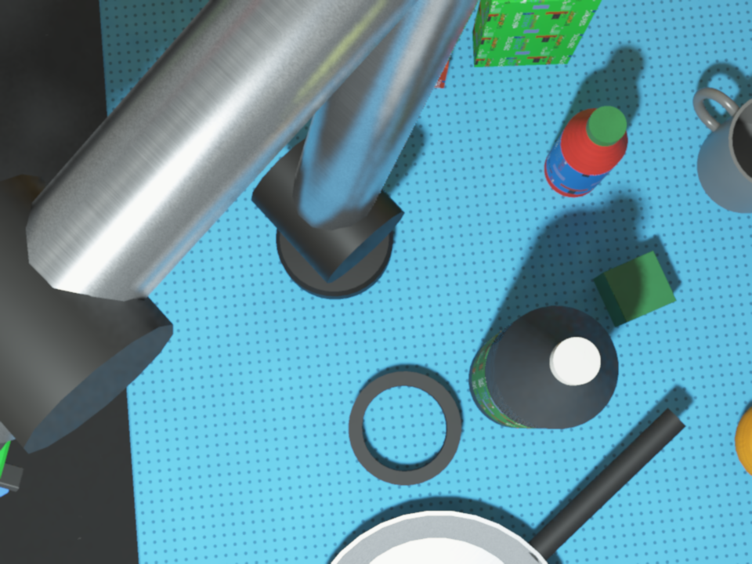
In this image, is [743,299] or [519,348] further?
[743,299]

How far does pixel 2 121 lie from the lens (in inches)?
68.19

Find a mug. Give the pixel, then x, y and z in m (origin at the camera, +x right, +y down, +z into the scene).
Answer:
[720,155], at (0.301, -0.111, 0.993)

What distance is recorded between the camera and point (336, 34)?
17.23 inches

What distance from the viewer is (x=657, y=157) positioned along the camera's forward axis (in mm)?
1064

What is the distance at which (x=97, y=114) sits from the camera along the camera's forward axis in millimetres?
1734

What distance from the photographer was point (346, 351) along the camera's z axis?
1.041 m

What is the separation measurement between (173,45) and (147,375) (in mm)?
624

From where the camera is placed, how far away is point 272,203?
850 millimetres

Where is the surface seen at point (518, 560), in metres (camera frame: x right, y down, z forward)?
(0.125, 0.244, 0.996)

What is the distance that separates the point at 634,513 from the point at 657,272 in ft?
0.716

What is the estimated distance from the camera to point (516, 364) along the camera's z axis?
2.574 feet

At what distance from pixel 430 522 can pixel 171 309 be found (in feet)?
0.998

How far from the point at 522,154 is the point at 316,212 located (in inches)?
12.51

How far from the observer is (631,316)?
3.269 ft

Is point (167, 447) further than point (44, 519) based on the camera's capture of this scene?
No

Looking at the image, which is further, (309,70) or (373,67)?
(373,67)

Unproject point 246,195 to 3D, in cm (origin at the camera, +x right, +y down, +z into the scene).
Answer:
(-12.1, -8.1, 105.9)
